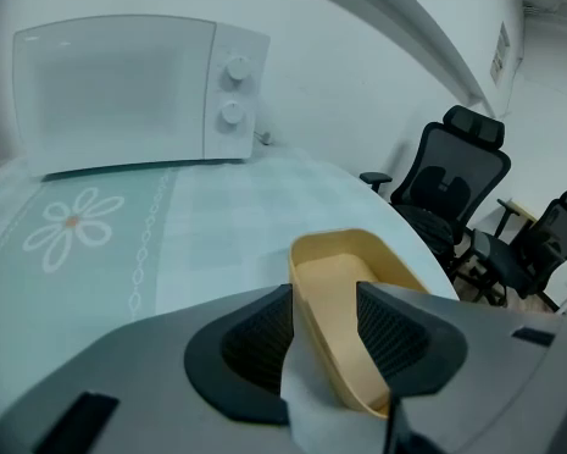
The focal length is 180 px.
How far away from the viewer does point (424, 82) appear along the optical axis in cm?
70.0

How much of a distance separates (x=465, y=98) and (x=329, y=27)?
1520 millimetres

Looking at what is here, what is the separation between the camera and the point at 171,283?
6.64 inches

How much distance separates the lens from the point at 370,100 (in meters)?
0.71

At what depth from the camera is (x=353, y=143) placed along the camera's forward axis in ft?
2.82

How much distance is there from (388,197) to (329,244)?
52.99 inches

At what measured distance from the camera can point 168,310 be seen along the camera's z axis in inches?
5.89

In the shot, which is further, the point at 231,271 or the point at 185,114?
the point at 185,114

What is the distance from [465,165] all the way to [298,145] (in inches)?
35.27

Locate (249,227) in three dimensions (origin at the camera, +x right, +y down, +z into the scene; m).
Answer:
(-0.044, 0.001, 0.243)

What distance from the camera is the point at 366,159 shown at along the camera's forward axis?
0.96m

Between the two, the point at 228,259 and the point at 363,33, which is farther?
the point at 363,33

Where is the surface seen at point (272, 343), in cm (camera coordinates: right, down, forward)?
(-0.7, 6.1, 9.2)

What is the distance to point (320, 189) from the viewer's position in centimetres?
35.3

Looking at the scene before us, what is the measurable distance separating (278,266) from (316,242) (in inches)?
1.94

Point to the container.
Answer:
[357, 263]

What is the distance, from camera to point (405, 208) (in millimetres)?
866

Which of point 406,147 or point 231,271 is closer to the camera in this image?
point 231,271
